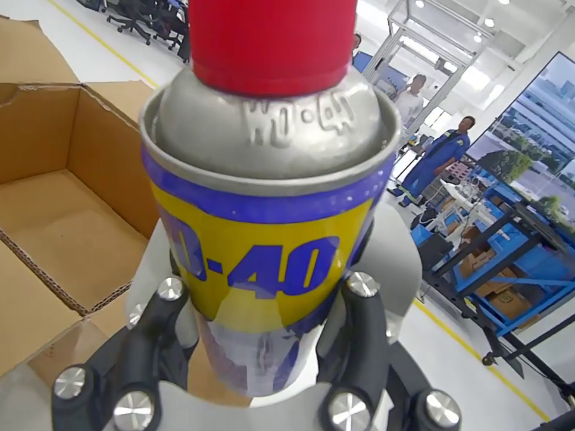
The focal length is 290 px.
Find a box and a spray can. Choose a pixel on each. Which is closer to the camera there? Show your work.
Box: pixel (21, 212), depth ≈ 38.9 cm
Spray can: pixel (267, 151), depth ≈ 5.6 cm
Comparison: 5.6 < 38.9
Closer: spray can
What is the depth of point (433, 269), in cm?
248.0
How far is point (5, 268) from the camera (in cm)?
18.3
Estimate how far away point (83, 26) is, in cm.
266.5
